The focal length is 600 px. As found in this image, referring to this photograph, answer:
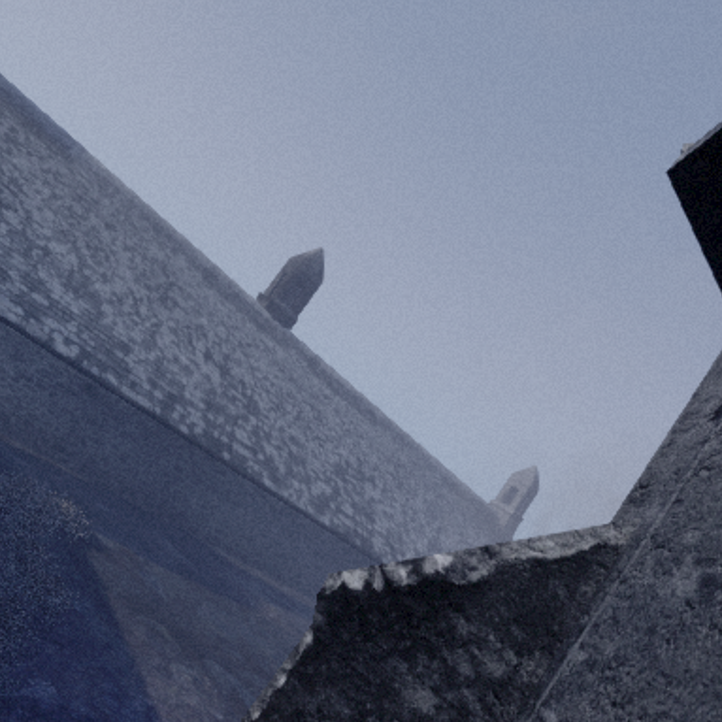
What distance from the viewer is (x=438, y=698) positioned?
2.94 metres

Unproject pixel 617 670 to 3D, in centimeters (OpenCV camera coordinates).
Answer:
(94, 117, 241)

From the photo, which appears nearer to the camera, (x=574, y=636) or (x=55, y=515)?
(x=574, y=636)

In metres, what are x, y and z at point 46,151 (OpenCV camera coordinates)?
(-11.00, -7.26, 19.81)

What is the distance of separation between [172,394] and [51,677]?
12689mm

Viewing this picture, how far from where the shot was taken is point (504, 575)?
10.1 ft

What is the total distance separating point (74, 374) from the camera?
56.0ft

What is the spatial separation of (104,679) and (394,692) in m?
7.69

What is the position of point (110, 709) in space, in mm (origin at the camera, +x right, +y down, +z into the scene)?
(-3604, 5009, 8066)

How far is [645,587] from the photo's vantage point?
8.59 ft

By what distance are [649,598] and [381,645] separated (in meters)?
1.29

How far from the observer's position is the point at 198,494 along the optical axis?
20555mm

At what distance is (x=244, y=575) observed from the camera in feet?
67.4

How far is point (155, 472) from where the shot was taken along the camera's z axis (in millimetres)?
19367

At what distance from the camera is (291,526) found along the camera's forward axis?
23344 millimetres

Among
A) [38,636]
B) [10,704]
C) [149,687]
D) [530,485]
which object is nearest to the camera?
[10,704]

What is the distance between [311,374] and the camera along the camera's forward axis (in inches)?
1155

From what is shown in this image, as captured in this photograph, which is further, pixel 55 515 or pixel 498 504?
pixel 498 504

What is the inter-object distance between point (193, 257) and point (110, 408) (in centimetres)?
905

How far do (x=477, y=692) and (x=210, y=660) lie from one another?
35.9 ft

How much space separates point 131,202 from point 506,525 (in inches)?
1216

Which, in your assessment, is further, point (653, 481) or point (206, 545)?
point (206, 545)

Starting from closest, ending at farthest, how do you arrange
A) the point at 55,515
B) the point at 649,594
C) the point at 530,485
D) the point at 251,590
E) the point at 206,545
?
1. the point at 649,594
2. the point at 55,515
3. the point at 251,590
4. the point at 206,545
5. the point at 530,485
